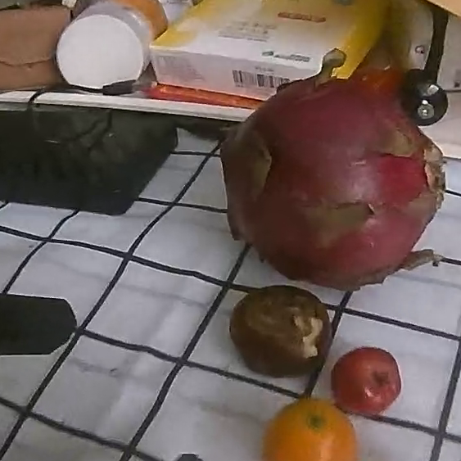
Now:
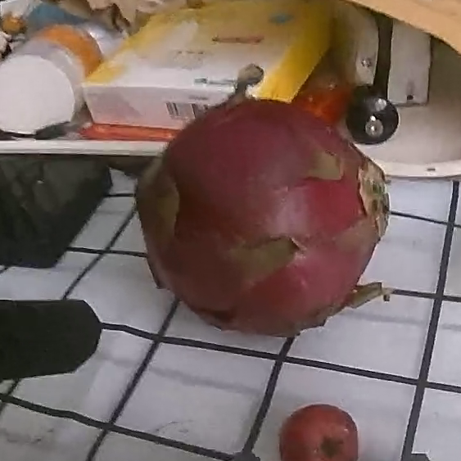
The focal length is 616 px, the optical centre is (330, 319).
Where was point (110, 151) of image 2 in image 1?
[181, 111]
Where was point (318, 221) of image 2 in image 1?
[389, 192]
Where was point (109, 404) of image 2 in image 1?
[182, 341]
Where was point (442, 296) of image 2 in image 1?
out of view
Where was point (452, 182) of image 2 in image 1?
out of view
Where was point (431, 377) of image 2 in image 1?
out of view
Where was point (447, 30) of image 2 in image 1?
out of view
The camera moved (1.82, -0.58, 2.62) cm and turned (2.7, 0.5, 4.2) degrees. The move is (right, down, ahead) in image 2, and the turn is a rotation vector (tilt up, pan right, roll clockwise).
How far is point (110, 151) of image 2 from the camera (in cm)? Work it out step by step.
Same point in image 1: (181, 111)
Lens distortion: too large to triangulate
Estimated depth: about 27.3 cm
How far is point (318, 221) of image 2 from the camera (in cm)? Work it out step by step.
Same point in image 1: (389, 192)
Lens distortion: small
With the camera's turn undone = (389, 192) rotated by (-2.7, -0.5, -4.2) degrees = (375, 218)
Disparity in x = 375 - 318 = 57 px
Pixels from centre = 375 - 330 = 45 px
Depth = (focal length * move right - pixels from centre * move ahead) / disparity = (616 * 1.82 - 45 * 2.62) / 57 = (1121.12 - 117.9) / 57 = 1003.22 / 57 = 17.6 cm
